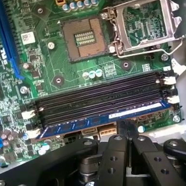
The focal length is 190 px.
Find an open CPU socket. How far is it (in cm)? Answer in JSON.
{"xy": [84, 37], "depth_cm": 19.9}
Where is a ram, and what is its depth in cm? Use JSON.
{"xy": [97, 120], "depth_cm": 18.8}
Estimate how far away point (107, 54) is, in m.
0.203
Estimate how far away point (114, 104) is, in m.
0.204
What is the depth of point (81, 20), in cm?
19.4
